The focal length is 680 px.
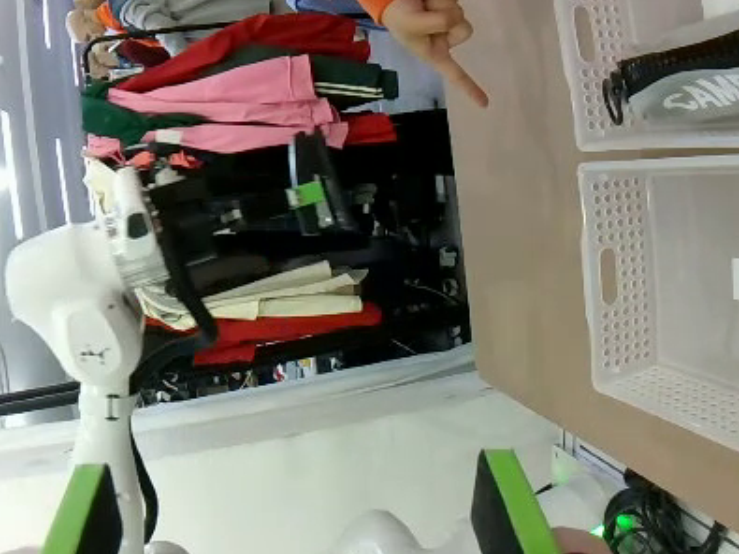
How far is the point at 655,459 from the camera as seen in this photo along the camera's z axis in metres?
0.653

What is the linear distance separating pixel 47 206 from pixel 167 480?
13.452ft

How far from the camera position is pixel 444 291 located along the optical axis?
3.332 meters

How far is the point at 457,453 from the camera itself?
6.885 ft

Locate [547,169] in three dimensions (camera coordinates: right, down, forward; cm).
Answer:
(20.8, -12.4, 76.7)

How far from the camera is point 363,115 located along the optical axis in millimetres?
1932

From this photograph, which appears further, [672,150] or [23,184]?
[23,184]

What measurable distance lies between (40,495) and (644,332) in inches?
68.61

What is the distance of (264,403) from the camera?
2226 millimetres

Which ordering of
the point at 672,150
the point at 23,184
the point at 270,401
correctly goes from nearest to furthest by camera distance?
the point at 672,150 < the point at 270,401 < the point at 23,184

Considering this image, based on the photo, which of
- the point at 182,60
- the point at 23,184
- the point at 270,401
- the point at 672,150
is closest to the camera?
the point at 672,150

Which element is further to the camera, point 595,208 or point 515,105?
point 515,105

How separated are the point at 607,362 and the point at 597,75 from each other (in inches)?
10.36

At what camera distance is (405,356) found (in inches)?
109.45

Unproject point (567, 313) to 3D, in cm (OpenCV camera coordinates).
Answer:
(23.6, 4.3, 78.4)

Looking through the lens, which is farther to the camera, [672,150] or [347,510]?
[347,510]

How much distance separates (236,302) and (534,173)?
1354mm

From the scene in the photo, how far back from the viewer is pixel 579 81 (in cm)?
57.1

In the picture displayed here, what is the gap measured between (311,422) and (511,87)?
1453 millimetres

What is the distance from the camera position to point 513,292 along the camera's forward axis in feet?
2.945

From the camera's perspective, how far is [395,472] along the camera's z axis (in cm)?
205.4

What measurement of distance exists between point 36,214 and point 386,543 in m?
4.967

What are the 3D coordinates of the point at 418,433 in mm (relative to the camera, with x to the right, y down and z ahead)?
(155, 481, 2061)
